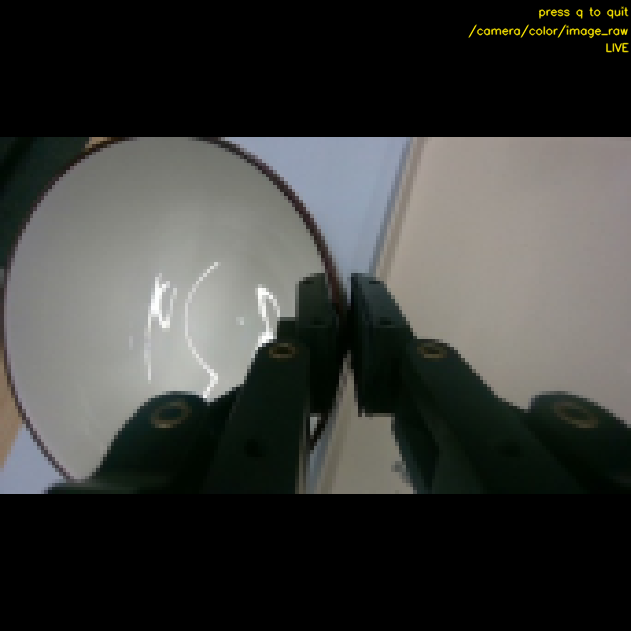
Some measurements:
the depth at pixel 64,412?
133 mm
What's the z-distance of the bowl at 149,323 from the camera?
154 mm
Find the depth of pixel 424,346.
77 mm
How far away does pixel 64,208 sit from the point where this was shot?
124 mm
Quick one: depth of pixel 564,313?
190 mm
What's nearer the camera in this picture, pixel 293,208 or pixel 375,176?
Pixel 293,208
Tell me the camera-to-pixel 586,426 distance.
56 mm
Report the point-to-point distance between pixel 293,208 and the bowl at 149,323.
92 mm
